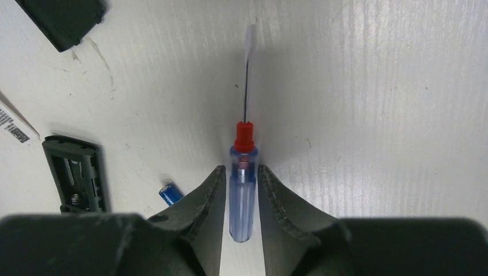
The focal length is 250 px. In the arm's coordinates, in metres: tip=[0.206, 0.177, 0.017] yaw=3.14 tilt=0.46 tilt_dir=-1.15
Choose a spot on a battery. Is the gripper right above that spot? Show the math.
Battery: at (170, 192)
Spot straight below the gripper: (242, 169)
Gap right in the image ~ -0.051 m
Gap up in the image ~ -0.025 m
Image right, in the arm's axes = (cos(yaw), sin(yaw)) = (cos(3.14), sin(3.14)) = (-1.000, 0.002)
Image up, in the arm's axes = (-sin(yaw), cos(yaw)) = (-0.002, -1.000)
Move = gap right * image right + gap up * image up = -0.051 * (-1.000, 0.002) + (-0.025) * (-0.002, -1.000) = (0.051, 0.025) m
Target = tip + move = (0.206, 0.177) + (0.051, 0.025) = (0.257, 0.202) m
Length of the move = sqrt(0.051**2 + 0.025**2) = 0.057 m
Lined up (within 0.02 m)? 0.057 >= 0.02, so no
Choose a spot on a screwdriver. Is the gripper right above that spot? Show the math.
Screwdriver: at (243, 150)
Spot straight below the gripper: (242, 169)
Gap right in the image ~ 0.002 m
Gap up in the image ~ 0.015 m
Image right, in the arm's axes = (cos(yaw), sin(yaw)) = (cos(3.14), sin(3.14)) = (-1.000, 0.002)
Image up, in the arm's axes = (-sin(yaw), cos(yaw)) = (-0.002, -1.000)
Move = gap right * image right + gap up * image up = 0.002 * (-1.000, 0.002) + 0.015 * (-0.002, -1.000) = (-0.002, -0.015) m
Target = tip + move = (0.206, 0.177) + (-0.002, -0.015) = (0.204, 0.162) m
Length of the move = sqrt((-0.002)**2 + (-0.015)**2) = 0.015 m
Lined up (within 0.02 m)? 0.015 < 0.02, so yes
